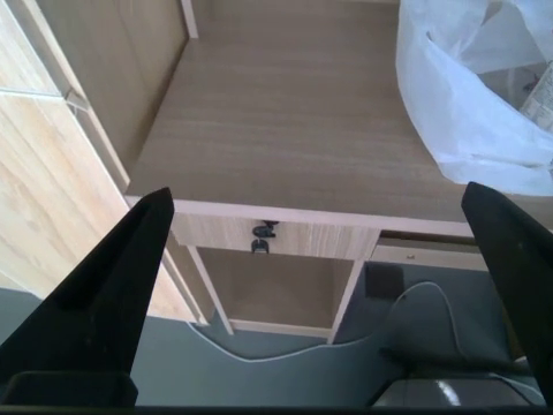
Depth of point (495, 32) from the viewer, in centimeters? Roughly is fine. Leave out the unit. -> 52
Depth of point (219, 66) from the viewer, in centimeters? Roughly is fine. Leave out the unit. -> 59
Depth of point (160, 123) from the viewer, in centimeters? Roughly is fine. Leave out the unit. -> 52
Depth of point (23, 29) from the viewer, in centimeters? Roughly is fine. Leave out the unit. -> 33
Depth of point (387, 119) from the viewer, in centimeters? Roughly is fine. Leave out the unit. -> 53
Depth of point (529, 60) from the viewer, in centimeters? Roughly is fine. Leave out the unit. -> 52
